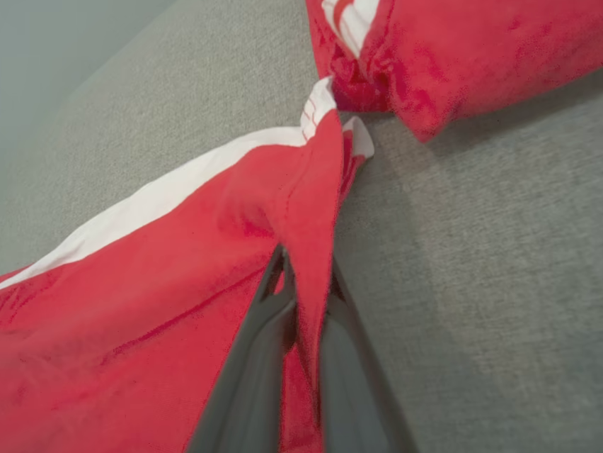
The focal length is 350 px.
Depth to the spot at [197, 80], please. Measure in mm. No need to be exact. Number only.
=> 218
How far from the camera would you say the spot at [85, 192] is? Measure in mm. No need to be exact. Number only.
=> 259
Which of the two, the spot at [269, 31] or the spot at [561, 249], is further from the camera?
=> spot at [269, 31]
From the camera's point of view, is the spot at [296, 104] or the spot at [141, 177] farther away?
=> spot at [141, 177]
How far does the spot at [308, 64] lie from the point of view of this shot? Measure in mm. No need to be exact. Number only.
=> 169
I want to know how far the spot at [197, 80] is from the spot at [296, 104]. Measure in mm. No need to be exact. Number only.
=> 89
How far apart are the spot at [561, 249] and the spot at [85, 192] in real space, point to point? Measure in mm. No need to be exact. Number only.
=> 288
